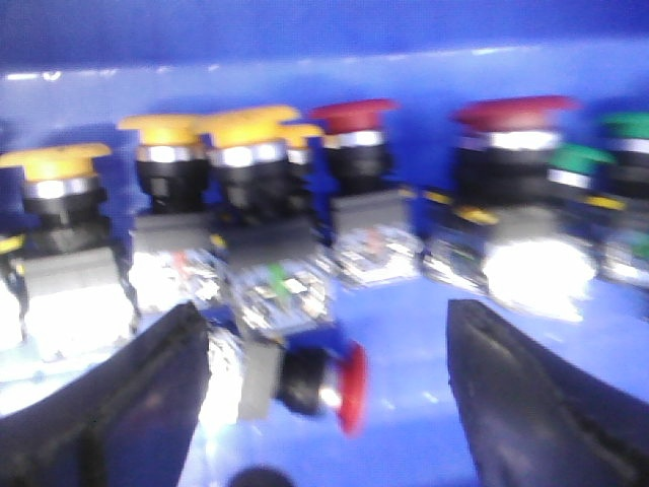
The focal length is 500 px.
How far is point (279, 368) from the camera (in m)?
0.213
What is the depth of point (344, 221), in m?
0.208
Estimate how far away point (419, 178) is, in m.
0.240
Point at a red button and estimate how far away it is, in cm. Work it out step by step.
Pixel: (355, 116)
Edge pixels: (352, 102), (356, 131)
Size in the image = √((356 − 352)² + (131 − 102)²) = 29 px
Real size ≈ 1.2 cm
Distance from the camera = focal length × real size / size in the image = 500 × 1.2 / 29 = 20.7 cm
